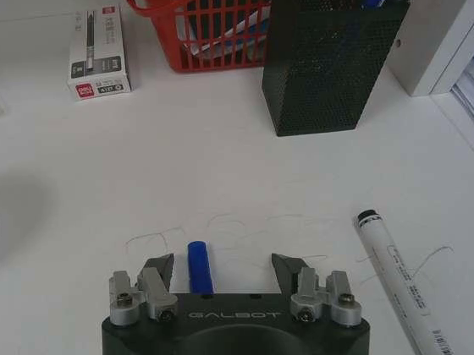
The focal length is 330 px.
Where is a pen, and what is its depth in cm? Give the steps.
Pixel: (412, 309)
Edges: (395, 310), (422, 296)
Apparent size = sqrt((422 - 395)^2 + (310 - 296)^2) = 30 px
True size ≈ 1.8 cm
Distance = focal length * true size / apparent size = 330 * 1.8 / 30 = 19.8 cm
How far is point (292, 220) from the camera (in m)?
0.241
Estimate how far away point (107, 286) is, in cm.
21.9
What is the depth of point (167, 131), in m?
0.293
